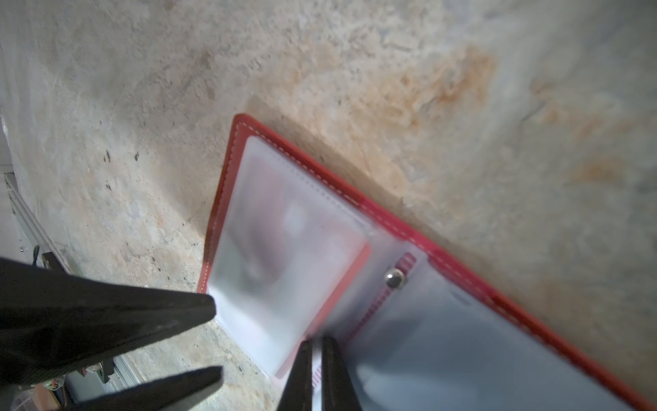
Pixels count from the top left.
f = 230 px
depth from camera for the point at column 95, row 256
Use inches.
The depth is 10.0 inches.
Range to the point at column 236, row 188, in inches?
Approximately 4.3 inches.
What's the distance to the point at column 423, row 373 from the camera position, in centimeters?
It's 7.8 centimeters away.
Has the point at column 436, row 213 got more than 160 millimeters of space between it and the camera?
No.
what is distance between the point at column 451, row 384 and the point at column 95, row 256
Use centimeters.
Just about 34.0 centimeters.
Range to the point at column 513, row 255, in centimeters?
Around 6.1 centimeters.
